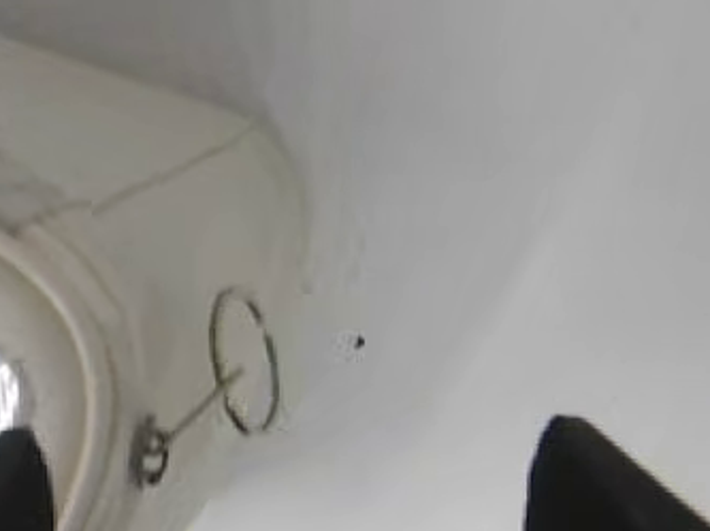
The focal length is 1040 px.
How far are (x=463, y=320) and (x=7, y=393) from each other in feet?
0.483

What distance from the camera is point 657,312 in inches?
10.57

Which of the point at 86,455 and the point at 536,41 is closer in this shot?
the point at 86,455

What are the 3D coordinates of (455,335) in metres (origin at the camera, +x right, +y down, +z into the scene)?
(0.027, 0.019, 0.282)

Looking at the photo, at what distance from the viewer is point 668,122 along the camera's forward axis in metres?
0.257

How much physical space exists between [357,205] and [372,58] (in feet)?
0.126

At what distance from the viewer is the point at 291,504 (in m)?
0.307

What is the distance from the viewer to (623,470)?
0.104 m

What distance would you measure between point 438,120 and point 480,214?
27 millimetres

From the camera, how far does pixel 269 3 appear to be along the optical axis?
0.272 metres

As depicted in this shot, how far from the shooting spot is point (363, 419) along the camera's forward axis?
0.966 ft

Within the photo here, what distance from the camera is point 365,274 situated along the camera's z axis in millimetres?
284

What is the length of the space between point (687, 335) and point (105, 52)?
171mm

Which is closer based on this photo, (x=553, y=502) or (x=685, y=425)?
(x=553, y=502)

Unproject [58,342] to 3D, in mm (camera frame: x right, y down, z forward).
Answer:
(-45, 12, 158)

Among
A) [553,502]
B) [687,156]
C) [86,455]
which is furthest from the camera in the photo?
[687,156]

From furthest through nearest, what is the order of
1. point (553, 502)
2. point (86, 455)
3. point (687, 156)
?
point (687, 156)
point (86, 455)
point (553, 502)

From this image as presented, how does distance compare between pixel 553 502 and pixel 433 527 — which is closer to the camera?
pixel 553 502

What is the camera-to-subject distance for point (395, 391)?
29.0cm

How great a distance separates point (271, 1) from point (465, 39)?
5.1 cm

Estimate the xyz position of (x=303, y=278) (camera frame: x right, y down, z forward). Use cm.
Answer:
(-1.4, 0.4, 28.8)

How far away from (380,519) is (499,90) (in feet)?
0.412

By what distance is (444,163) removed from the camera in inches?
10.68
